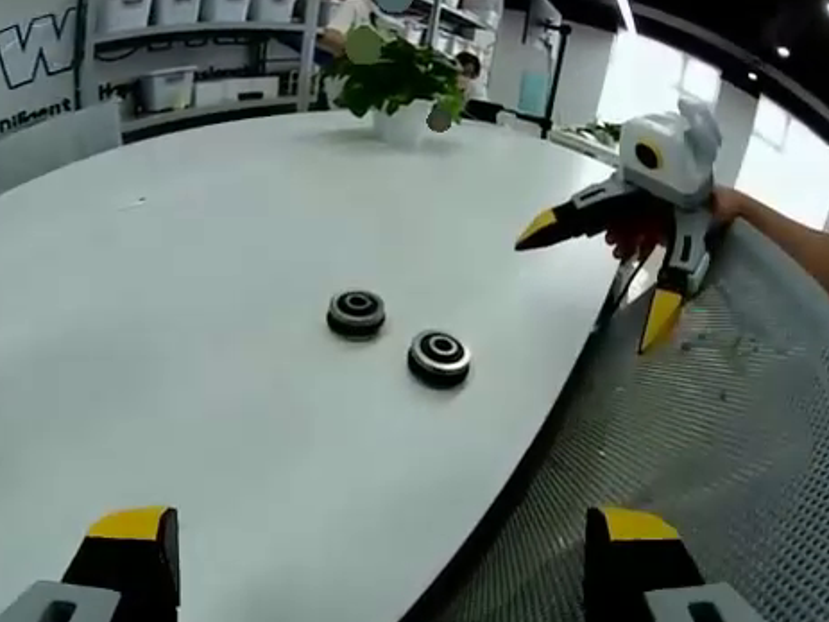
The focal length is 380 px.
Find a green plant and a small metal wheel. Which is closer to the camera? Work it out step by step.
Green plant: pixel (407, 74), depth ≈ 72.6 cm
Small metal wheel: pixel (437, 355), depth ≈ 25.5 cm
Comparison: 25.5 < 72.6
Answer: small metal wheel
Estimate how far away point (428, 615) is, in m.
0.150
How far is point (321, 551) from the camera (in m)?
0.161
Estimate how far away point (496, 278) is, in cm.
38.7
